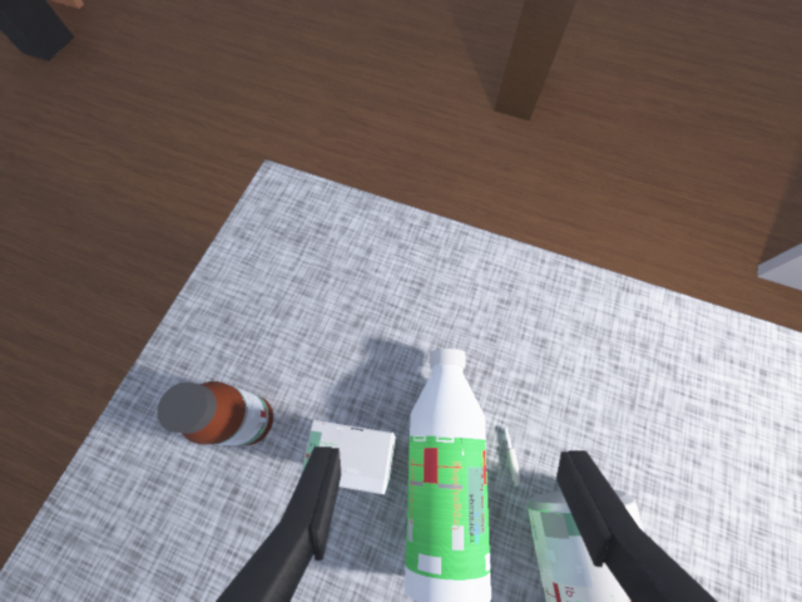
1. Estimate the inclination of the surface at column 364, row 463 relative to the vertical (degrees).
90°
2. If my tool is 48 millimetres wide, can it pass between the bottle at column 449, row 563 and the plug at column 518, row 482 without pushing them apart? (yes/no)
No
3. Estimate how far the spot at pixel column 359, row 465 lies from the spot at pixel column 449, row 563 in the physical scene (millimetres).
99 millimetres
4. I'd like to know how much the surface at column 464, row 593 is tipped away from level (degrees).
15°
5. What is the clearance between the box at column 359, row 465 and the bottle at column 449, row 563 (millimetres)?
12 millimetres
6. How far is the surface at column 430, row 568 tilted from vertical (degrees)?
62°
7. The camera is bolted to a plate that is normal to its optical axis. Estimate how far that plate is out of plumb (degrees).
69°
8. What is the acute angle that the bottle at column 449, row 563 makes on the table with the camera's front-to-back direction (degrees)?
2°
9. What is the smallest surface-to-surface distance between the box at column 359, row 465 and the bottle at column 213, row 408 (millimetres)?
60 millimetres
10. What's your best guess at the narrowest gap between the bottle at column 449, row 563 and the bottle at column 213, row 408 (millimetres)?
120 millimetres
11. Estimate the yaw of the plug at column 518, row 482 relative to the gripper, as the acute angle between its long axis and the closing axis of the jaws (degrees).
81°
